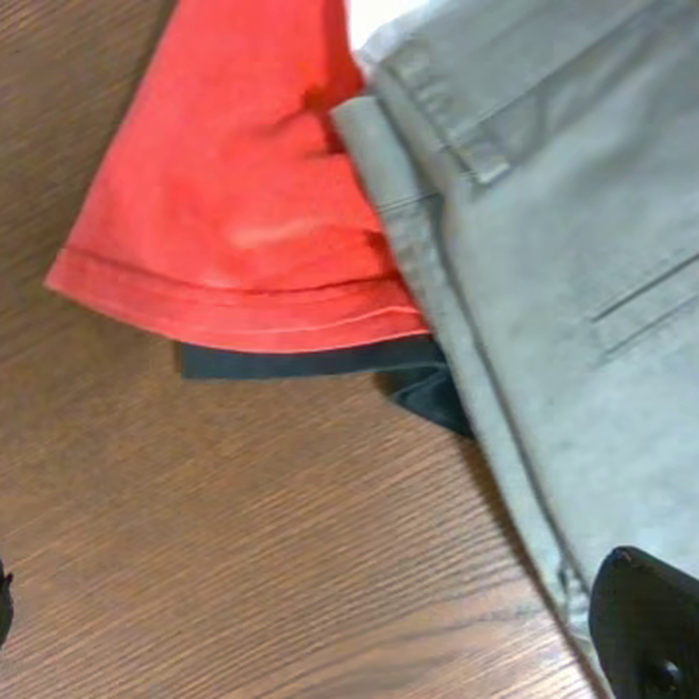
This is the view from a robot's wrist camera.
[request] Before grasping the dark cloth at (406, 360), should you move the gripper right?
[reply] yes
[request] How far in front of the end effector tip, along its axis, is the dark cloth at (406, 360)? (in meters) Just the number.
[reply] 0.12
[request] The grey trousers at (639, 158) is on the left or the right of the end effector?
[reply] right
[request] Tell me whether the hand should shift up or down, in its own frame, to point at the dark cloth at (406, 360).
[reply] down
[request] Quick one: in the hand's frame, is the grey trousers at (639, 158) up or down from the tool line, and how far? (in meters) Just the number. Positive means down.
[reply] -0.04
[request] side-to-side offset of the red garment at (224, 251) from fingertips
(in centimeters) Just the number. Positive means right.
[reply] -3
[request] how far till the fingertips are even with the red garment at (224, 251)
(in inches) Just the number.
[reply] 6
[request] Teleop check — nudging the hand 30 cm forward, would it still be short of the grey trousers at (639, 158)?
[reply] no
